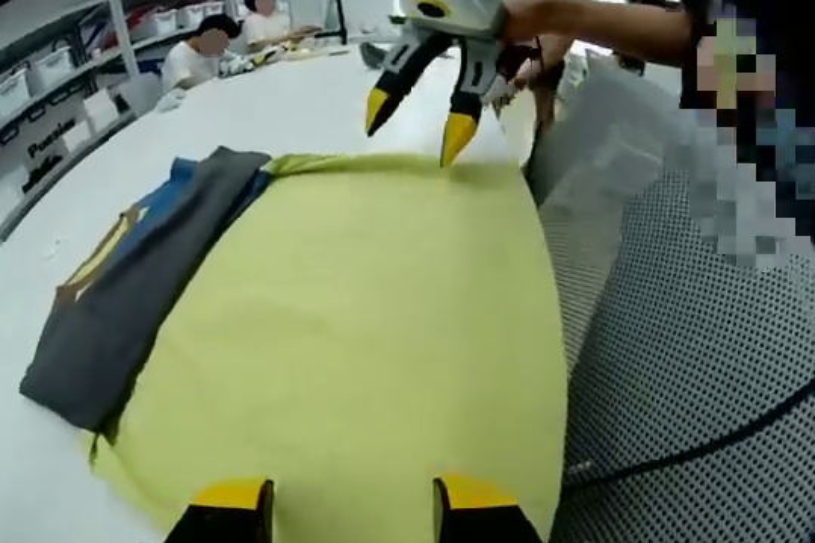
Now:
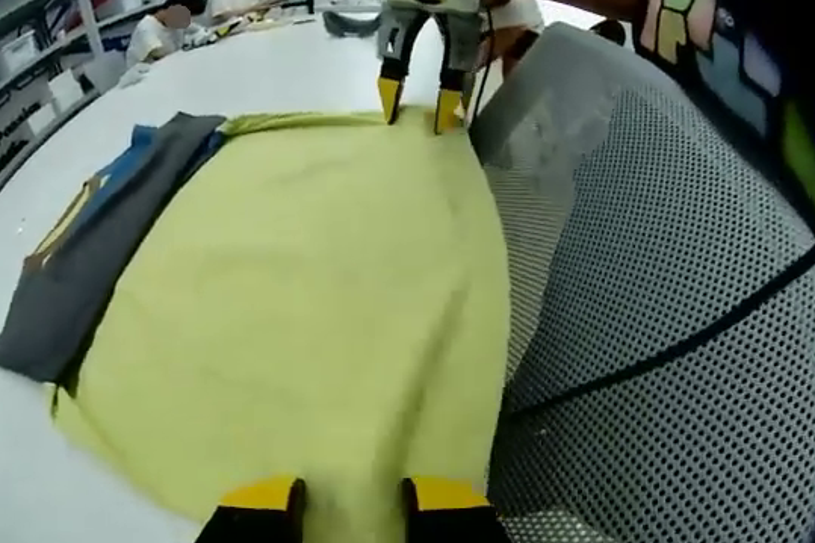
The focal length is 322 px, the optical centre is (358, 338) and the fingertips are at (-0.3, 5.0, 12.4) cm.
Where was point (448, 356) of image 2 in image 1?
[497, 404]
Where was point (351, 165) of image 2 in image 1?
[404, 218]
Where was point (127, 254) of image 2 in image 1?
[170, 299]
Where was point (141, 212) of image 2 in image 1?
[184, 253]
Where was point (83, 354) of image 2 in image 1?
[124, 403]
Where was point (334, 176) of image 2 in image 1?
[388, 229]
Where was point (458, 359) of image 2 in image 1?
[509, 407]
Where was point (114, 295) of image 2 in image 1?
[156, 343]
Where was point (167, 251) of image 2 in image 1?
[211, 298]
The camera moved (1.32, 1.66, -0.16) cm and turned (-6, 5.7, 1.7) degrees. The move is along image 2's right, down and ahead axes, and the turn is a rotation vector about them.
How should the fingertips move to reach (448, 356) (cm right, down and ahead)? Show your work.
In image 1: (497, 404)
Lens distortion: too large to triangulate
Depth ≈ 14.8 cm
Right of the camera ≈ 4.3 cm
Down from the camera ≈ 0.8 cm
From the fingertips = (right, down, depth) - fingertips = (4.3, 0.8, 14.8) - (-0.3, 5.0, 12.4) = (4.6, -4.2, 2.4) cm
Between the fingers? no
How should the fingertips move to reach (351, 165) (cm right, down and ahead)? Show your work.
In image 1: (404, 218)
Lens distortion: too large to triangulate
Depth ≈ 21.9 cm
Right of the camera ≈ -0.5 cm
Down from the camera ≈ -13.1 cm
From the fingertips = (right, down, depth) - fingertips = (-0.5, -13.1, 21.9) - (-0.3, 5.0, 12.4) = (-0.2, -18.1, 9.5) cm
Between the fingers? no
